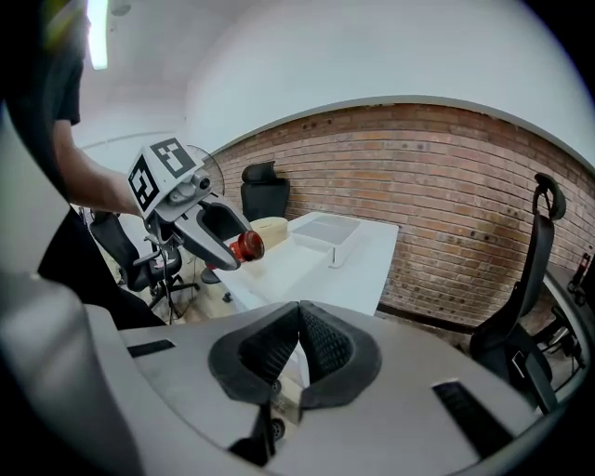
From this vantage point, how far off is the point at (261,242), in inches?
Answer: 8.1in, roughly.
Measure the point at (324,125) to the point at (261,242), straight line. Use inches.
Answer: It's about 38.8in.
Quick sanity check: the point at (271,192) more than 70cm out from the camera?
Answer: Yes
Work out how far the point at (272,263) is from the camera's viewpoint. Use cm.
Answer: Somewhere near 46.1cm.
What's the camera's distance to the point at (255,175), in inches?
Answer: Approximately 43.2in.
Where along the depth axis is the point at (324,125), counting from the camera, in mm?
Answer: I'd estimate 811mm.
